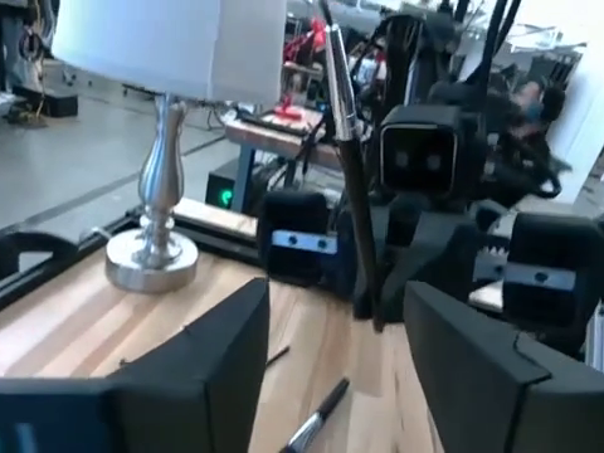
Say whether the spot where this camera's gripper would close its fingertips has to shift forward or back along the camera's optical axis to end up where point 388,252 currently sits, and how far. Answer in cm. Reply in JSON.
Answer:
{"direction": "forward", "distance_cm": 12.4}

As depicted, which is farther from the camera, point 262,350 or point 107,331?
point 107,331

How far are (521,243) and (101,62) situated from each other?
1.258ft

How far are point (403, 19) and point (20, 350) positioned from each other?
21.44 inches

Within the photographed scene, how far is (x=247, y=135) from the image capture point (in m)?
1.653

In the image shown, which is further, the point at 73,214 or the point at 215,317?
the point at 73,214

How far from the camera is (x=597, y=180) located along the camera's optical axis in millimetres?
4853

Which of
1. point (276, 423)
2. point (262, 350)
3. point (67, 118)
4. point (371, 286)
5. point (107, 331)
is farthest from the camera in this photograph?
point (67, 118)

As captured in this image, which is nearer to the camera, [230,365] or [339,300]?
[230,365]

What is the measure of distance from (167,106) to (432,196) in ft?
1.228

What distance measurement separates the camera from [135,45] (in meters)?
0.376

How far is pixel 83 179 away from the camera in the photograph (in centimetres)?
288.1

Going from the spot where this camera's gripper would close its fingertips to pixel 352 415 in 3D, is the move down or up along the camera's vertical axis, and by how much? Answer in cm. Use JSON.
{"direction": "down", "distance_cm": 18.4}

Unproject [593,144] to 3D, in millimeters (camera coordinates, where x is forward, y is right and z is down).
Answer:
(4553, 3323, -939)

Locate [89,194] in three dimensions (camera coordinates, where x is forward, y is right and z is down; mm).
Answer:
(2692, -1394, -211)

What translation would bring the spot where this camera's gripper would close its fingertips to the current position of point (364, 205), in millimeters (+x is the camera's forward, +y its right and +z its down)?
(38, 11, -27)

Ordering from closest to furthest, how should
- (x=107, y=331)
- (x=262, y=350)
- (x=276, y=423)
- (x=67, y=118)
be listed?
1. (x=262, y=350)
2. (x=276, y=423)
3. (x=107, y=331)
4. (x=67, y=118)

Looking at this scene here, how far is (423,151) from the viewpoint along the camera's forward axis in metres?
0.235

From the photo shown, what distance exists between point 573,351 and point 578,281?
501 mm

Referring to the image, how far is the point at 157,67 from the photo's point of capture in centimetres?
38.0

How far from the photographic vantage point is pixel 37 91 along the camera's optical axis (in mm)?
3713

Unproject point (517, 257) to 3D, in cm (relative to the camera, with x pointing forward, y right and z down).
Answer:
(21.6, 11.6, 1.7)

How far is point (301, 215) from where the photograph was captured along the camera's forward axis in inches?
10.21

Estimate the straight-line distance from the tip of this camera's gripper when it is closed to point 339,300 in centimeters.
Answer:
53.8

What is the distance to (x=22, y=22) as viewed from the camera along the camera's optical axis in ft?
11.534

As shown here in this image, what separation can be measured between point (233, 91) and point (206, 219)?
399 millimetres

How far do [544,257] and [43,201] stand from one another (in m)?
2.810
